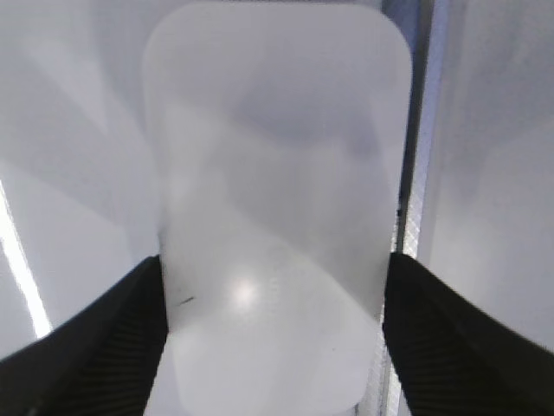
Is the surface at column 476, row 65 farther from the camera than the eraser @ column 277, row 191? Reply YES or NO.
YES.
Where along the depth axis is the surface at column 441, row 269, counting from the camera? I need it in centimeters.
About 16.8 centimeters.
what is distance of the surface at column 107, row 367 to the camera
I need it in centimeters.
Approximately 8.1 centimeters.
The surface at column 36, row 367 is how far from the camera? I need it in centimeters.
6.9 centimeters from the camera.
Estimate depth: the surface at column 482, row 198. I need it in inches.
I'd say 6.1 inches.
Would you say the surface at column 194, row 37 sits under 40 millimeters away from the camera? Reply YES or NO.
NO.
